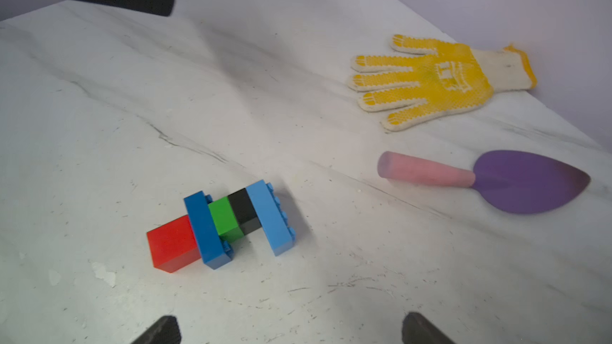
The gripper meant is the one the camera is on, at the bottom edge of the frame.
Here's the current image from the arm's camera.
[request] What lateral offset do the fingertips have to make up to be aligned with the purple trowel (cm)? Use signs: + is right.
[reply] 24.8
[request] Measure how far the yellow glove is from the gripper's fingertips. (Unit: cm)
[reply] 36.3
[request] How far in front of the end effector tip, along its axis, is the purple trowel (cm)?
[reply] 16.9
